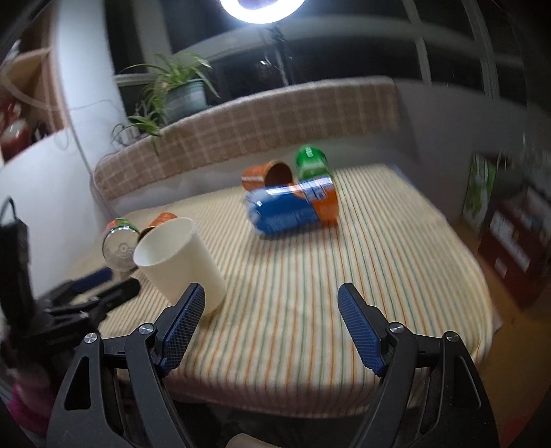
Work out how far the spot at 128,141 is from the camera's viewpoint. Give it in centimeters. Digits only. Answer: 64.3
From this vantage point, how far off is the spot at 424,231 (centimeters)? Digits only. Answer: 23.2
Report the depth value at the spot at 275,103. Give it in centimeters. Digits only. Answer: 40.4
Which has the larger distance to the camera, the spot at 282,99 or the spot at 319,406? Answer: spot at 282,99
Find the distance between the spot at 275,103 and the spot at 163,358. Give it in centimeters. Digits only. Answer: 47.3
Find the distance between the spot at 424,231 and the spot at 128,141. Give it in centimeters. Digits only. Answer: 94.0
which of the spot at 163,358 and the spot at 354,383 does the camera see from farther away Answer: spot at 354,383
